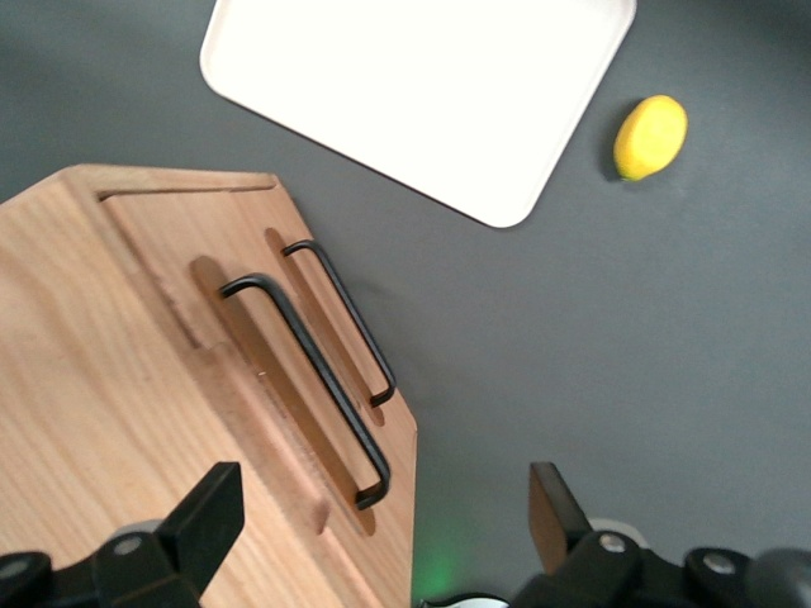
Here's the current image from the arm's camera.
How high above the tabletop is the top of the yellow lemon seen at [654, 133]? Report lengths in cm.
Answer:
4.2
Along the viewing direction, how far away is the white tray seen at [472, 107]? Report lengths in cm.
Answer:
50.6
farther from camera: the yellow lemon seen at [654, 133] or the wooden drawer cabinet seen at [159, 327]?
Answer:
yellow lemon
